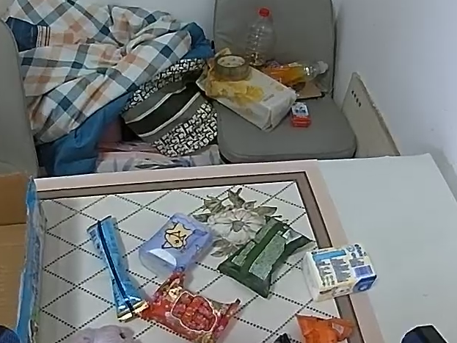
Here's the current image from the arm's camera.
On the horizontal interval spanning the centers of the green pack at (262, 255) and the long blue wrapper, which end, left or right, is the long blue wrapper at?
left
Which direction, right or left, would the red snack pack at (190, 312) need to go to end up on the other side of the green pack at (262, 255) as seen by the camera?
right
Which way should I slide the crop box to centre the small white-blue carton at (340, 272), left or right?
right
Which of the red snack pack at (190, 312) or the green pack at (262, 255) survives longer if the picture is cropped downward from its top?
the red snack pack
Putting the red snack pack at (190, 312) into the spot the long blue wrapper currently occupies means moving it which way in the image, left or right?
left
